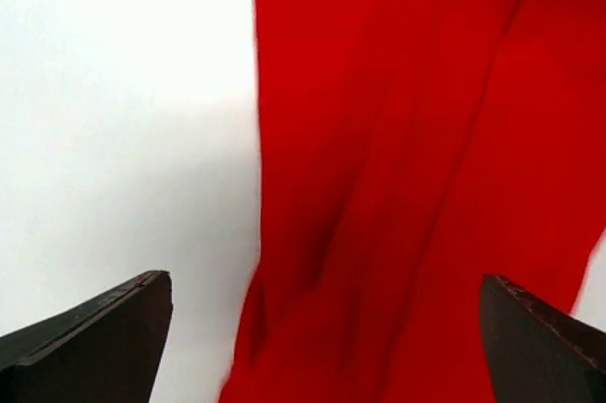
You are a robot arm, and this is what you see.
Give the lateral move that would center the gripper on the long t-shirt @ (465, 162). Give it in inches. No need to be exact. right 3 in
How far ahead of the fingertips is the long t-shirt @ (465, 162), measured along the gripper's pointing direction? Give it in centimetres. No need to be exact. 13 cm
